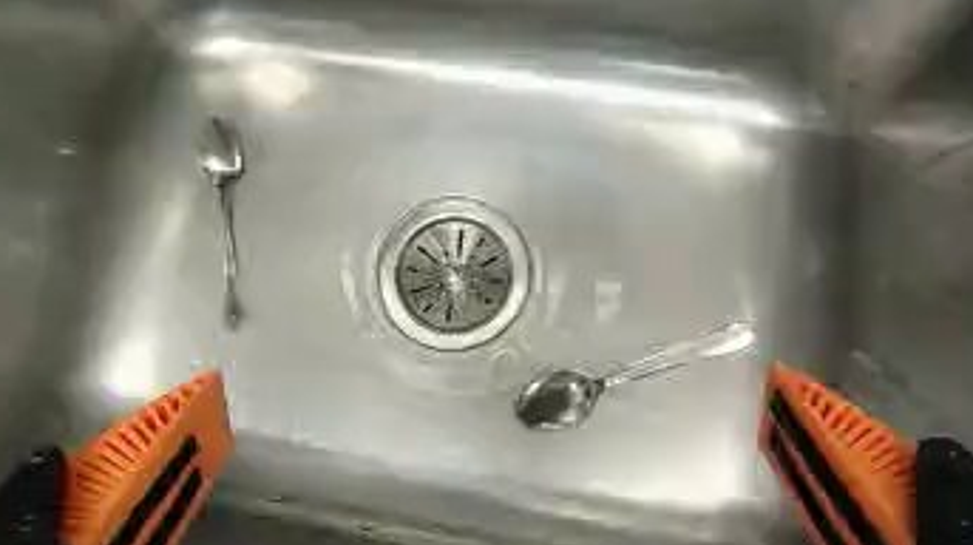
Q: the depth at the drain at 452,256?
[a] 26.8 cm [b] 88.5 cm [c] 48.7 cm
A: [c] 48.7 cm
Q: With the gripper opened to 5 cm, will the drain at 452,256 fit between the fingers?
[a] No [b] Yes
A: [a] No
